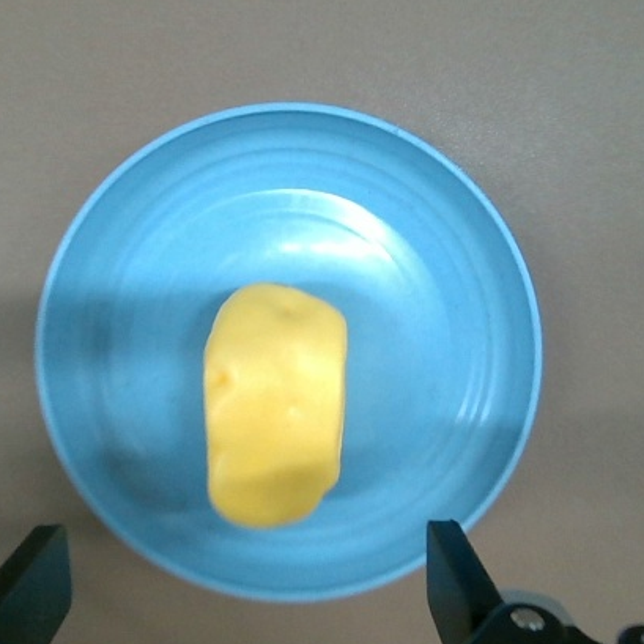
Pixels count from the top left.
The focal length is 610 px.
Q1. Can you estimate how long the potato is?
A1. ~3.6 inches

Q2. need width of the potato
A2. ~2.0 inches

